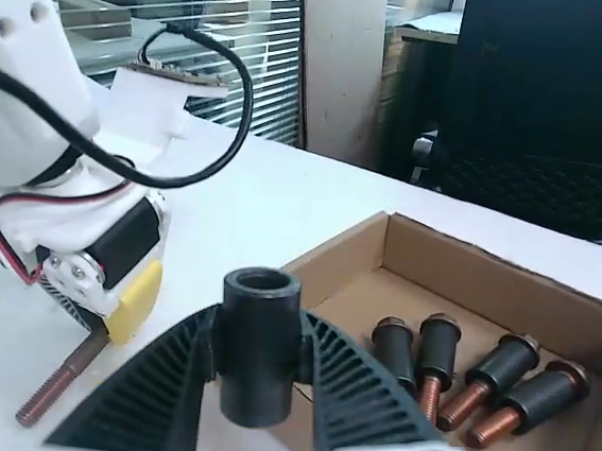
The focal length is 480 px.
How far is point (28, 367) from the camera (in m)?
0.228
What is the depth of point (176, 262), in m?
0.305
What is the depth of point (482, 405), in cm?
22.3
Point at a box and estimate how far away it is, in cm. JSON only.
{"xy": [476, 295], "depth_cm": 28.0}
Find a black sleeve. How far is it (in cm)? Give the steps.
Location: (258, 344)
Edge pixels: (215, 345), (301, 350)
Size in pixels = √((301 - 215)² + (350 - 345)²) = 86 px
Actual size ≈ 2.2 cm
Depth = focal length × actual size / size in pixels = 480 × 2.2 / 86 = 12.3 cm
